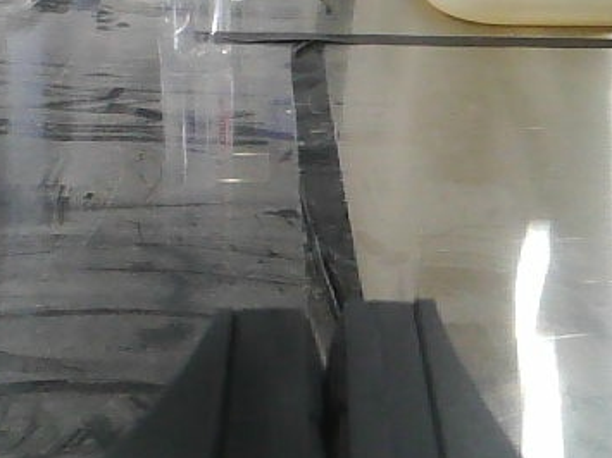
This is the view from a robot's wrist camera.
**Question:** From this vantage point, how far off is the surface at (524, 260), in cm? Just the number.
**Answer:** 26.5

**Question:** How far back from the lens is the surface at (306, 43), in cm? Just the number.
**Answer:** 43.3

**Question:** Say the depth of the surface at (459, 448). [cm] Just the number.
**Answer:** 8.1

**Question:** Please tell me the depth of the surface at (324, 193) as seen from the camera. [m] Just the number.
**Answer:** 0.297

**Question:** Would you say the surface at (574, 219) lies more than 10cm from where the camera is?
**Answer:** yes

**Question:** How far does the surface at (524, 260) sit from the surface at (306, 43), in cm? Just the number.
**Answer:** 20.9

